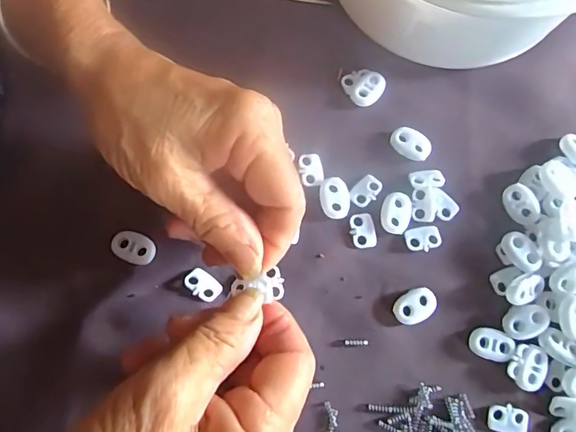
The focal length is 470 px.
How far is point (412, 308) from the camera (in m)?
0.239
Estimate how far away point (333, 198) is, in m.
0.251
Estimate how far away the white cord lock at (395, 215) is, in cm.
25.2
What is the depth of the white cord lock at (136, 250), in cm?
24.5
